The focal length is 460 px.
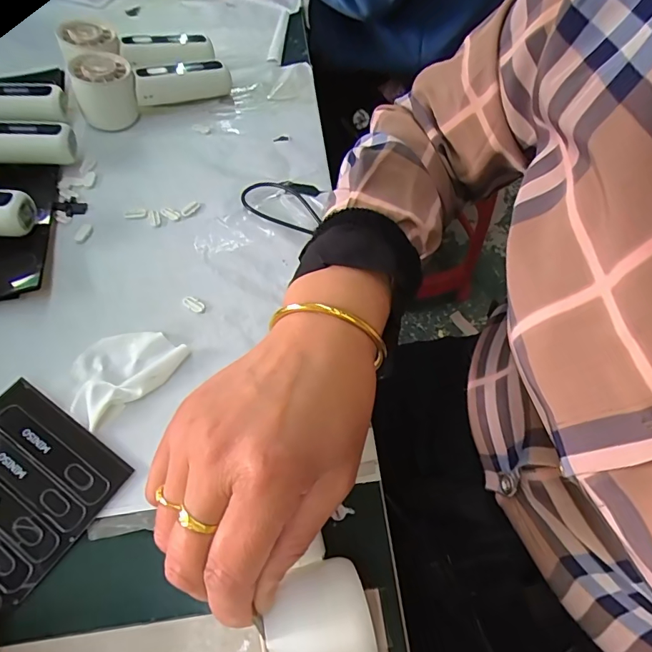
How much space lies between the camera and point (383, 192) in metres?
0.28

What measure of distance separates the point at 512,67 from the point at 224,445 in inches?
9.79

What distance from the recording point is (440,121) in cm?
30.1

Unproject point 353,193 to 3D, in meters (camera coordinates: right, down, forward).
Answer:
(0.017, -0.081, 0.279)

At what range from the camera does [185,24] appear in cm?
67.2

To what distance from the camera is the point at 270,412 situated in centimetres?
18.9

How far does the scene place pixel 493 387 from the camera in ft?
1.06

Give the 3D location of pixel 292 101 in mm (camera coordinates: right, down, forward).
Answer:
(-38, -253, 518)

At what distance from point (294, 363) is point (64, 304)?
25.3cm

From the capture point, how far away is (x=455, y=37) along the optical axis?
0.64 m

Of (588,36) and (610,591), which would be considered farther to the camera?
(610,591)

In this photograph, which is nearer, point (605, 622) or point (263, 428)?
point (263, 428)

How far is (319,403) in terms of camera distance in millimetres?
196

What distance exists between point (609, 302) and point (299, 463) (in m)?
0.14

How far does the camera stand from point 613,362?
0.19 meters

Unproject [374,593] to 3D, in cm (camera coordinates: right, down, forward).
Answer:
(2.9, 15.7, 26.9)

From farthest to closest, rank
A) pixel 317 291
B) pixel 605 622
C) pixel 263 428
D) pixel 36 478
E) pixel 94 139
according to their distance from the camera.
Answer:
pixel 94 139
pixel 36 478
pixel 605 622
pixel 317 291
pixel 263 428

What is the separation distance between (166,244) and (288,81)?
274 mm

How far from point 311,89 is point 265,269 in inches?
10.42

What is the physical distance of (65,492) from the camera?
0.948 ft

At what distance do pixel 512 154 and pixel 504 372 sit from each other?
0.14 m

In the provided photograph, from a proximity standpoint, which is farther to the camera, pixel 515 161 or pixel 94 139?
pixel 94 139

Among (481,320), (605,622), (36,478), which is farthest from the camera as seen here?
(481,320)
